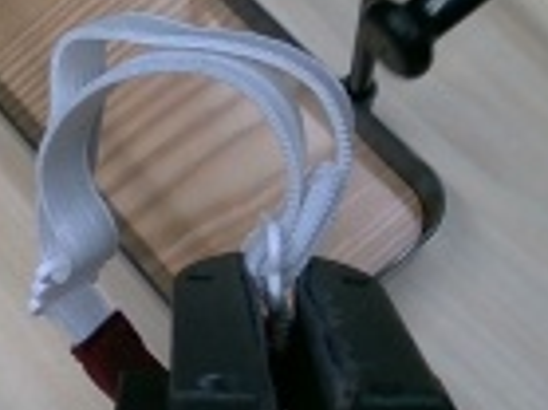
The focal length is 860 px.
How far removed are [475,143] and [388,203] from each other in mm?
46

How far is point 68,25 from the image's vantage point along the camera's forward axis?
1.106 feet

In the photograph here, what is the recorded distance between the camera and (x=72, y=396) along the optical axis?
0.30m

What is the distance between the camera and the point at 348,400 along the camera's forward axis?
3.00 inches

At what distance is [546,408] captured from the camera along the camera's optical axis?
30.4cm

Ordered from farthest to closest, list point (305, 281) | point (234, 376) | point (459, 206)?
point (459, 206), point (305, 281), point (234, 376)

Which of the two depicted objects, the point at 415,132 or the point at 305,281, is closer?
the point at 305,281

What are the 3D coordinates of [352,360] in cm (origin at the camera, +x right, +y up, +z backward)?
(0.7, -1.5, -8.2)

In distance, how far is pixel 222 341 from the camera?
0.09 m

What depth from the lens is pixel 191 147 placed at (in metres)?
0.32

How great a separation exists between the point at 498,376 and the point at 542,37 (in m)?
0.14

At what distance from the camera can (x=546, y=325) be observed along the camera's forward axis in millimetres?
314

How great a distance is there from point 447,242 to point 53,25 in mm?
174

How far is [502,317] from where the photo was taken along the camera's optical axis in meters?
0.31

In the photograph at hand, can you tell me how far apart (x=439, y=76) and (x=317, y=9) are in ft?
0.18

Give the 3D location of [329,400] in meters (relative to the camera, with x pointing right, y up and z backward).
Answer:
(0.005, -0.018, -0.080)

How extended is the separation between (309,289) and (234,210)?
0.21 metres

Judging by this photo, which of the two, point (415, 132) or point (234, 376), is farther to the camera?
point (415, 132)

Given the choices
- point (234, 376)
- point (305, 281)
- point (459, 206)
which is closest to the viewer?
point (234, 376)

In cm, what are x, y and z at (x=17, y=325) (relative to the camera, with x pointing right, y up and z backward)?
(-9.4, -4.4, -30.5)

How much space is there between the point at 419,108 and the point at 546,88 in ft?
0.16

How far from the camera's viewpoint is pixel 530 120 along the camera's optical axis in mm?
342
